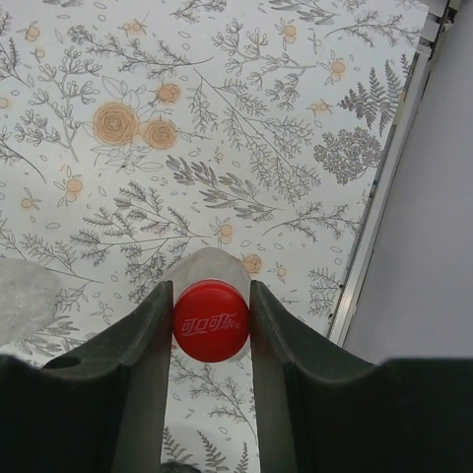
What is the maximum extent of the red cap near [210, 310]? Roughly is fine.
about 28 millimeters
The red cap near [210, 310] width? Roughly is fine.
about 20 millimeters
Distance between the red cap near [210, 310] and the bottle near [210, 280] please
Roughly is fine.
about 15 millimeters
